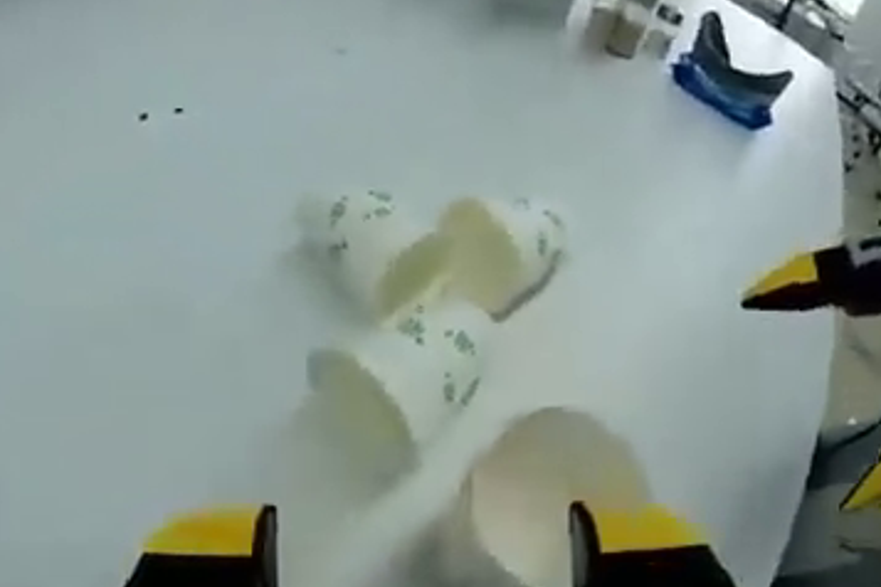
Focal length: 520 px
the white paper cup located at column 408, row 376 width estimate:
2.1 inches
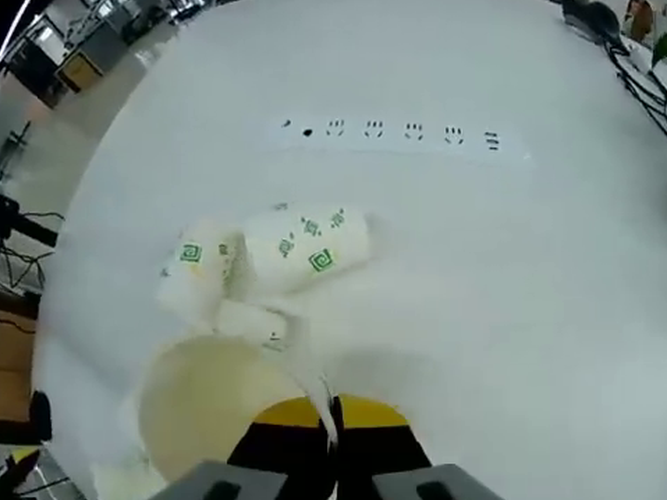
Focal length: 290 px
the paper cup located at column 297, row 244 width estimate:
2.1 inches
